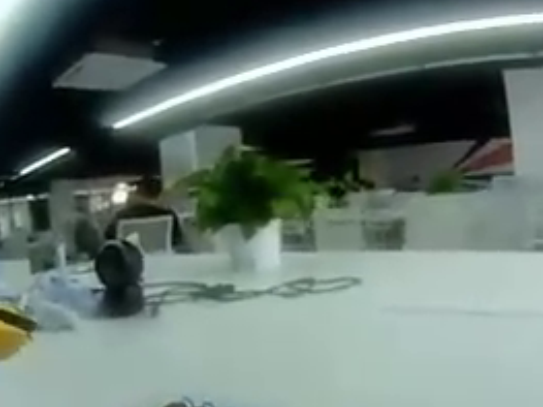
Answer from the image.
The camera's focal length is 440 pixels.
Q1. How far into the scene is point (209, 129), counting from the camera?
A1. Close to 6283 millimeters.

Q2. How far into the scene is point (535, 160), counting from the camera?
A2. Close to 4647 millimeters.

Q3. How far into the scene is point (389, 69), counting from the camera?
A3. Close to 4849 millimeters.

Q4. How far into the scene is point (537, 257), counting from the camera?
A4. Close to 886 millimeters.

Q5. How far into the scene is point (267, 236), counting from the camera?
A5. Close to 1140 millimeters.

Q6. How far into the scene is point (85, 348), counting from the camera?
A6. Close to 575 millimeters.

